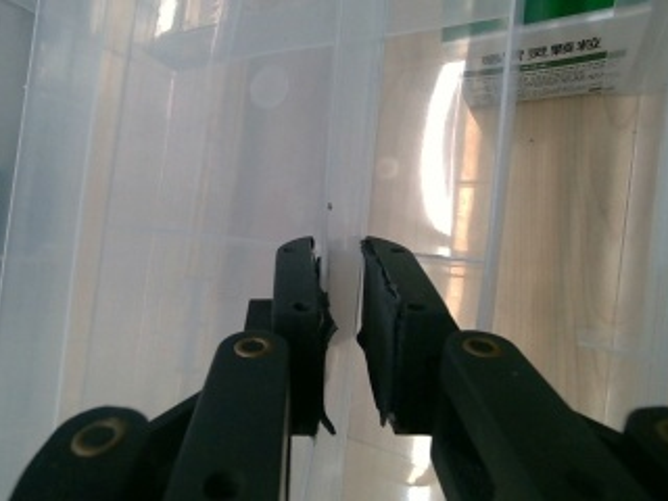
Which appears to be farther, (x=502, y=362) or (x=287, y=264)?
(x=287, y=264)

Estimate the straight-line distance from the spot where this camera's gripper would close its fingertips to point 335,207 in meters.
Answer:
0.018

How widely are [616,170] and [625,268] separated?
49mm

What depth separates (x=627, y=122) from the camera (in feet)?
0.786

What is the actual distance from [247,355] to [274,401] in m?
0.011

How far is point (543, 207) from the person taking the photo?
0.831 ft

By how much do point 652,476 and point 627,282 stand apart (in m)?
0.208

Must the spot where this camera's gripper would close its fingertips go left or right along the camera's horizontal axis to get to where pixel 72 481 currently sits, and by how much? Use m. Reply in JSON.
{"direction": "left", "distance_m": 0.028}

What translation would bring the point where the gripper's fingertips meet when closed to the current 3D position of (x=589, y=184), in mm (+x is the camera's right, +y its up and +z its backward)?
(132, 41, -131)

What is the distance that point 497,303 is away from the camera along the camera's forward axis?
259 millimetres

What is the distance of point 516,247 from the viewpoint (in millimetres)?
257

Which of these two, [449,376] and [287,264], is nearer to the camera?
[449,376]

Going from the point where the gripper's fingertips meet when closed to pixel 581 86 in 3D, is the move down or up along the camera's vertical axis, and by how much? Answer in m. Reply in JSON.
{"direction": "up", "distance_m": 0.089}

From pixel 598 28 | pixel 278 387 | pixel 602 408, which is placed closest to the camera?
pixel 278 387

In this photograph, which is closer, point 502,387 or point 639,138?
point 502,387

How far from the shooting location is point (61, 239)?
0.686 ft

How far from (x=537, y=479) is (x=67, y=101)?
24.6 cm

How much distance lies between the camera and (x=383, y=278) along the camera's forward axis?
3.56 inches

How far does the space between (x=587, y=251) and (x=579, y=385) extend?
68 mm

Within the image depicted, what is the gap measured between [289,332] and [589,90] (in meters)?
0.231

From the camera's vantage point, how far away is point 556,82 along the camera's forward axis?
0.761ft

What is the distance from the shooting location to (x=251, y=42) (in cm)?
18.0

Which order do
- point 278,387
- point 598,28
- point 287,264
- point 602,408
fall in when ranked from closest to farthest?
point 278,387 → point 287,264 → point 598,28 → point 602,408

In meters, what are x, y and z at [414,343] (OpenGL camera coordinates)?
(0.013, -0.016, -0.078)

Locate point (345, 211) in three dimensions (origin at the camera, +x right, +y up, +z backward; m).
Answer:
(0.003, 0.010, -0.114)

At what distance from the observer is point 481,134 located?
25.0 cm

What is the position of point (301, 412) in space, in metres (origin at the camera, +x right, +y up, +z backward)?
(-0.006, -0.028, -0.079)
